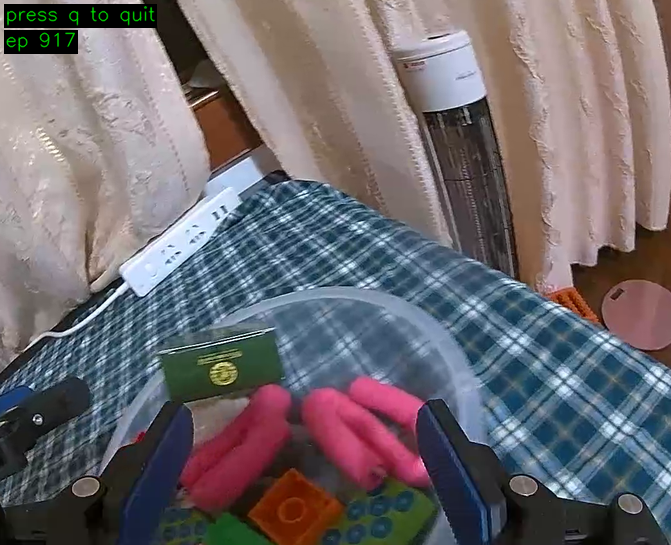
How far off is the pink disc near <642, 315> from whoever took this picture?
approx. 90.7 cm
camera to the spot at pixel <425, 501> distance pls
approx. 13.8 cm
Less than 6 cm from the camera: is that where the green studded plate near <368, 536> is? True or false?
false
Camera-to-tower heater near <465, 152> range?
approx. 57.1 cm
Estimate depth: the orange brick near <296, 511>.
approx. 15.2 cm
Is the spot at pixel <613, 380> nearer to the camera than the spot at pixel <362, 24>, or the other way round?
the spot at pixel <613, 380>
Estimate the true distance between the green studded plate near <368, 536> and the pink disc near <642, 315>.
approx. 118.1 cm
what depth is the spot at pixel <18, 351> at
approx. 51.2 cm
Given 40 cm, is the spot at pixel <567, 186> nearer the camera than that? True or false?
false
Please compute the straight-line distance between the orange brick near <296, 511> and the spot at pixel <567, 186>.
approx. 95.0 cm
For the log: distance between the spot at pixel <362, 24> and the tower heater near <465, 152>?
approx. 25.7 cm
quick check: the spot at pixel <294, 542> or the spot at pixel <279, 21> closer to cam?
the spot at pixel <294, 542>
